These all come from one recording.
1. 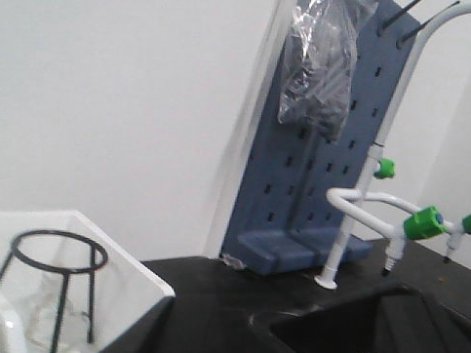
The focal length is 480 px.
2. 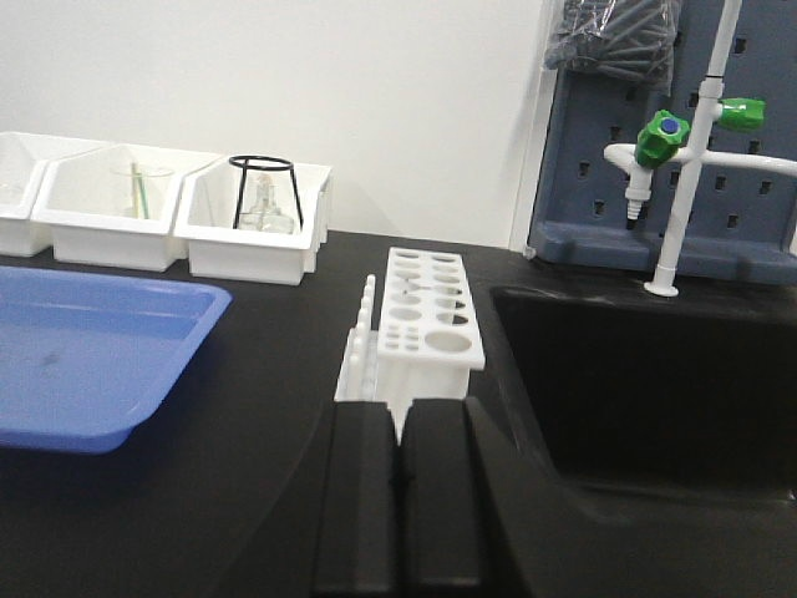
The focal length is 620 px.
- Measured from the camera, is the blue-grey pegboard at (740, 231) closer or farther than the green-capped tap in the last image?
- farther
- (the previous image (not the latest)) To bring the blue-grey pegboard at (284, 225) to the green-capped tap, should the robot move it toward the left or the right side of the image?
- right
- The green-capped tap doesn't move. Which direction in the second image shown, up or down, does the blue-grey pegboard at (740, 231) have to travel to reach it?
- up
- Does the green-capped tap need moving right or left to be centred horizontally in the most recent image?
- left
